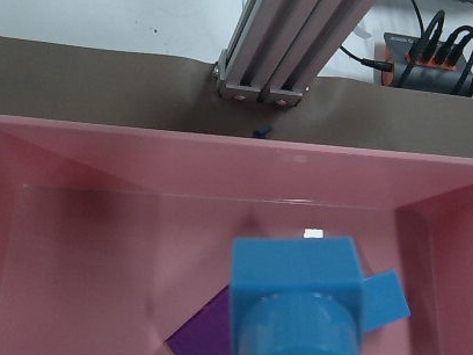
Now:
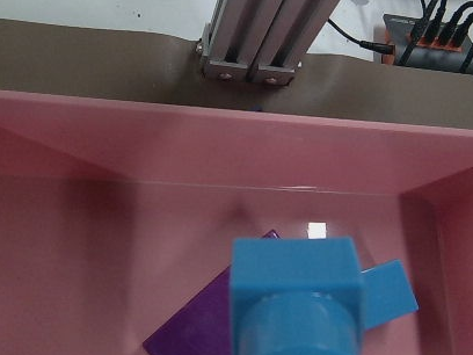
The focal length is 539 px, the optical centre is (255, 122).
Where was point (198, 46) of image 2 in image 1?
[215, 69]
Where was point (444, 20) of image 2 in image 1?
[441, 39]
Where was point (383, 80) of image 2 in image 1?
[382, 102]
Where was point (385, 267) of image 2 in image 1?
[381, 276]
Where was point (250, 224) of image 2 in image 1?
[260, 233]
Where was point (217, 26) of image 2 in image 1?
[236, 52]
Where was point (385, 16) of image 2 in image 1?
[385, 35]
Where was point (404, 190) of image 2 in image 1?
[399, 206]
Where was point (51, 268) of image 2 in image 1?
[83, 272]
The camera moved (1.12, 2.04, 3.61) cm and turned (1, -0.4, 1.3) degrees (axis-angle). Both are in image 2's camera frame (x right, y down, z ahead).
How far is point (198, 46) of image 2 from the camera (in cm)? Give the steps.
Same point in image 1: (215, 69)
Lens distortion: small
Without the rotation = (215, 69) rotated by (-1, 0.4, -1.3) degrees = (218, 79)
Parallax in y = 79 - 46 = 33 px
Pixels from centre = 79 - 122 = -43 px
Depth = (focal length × move down - pixels from centre × move ahead) / parallax = (539 × 2.04 - (-43) × 3.61) / 33 = (1099.56 - (-155.23)) / 33 = 1254.79 / 33 = 38.0 cm
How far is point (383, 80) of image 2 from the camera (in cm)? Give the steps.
Same point in image 1: (382, 102)
Lens distortion: small
Without the rotation = (382, 102) rotated by (-1, 0.4, -1.3) degrees = (386, 108)
Parallax in y = 108 - 80 = 28 px
Pixels from centre = 108 - 122 = -14 px
Depth = (focal length × move down - pixels from centre × move ahead) / parallax = (539 × 2.04 - (-14) × 3.61) / 28 = (1099.56 - (-50.54)) / 28 = 1150.1 / 28 = 41.1 cm
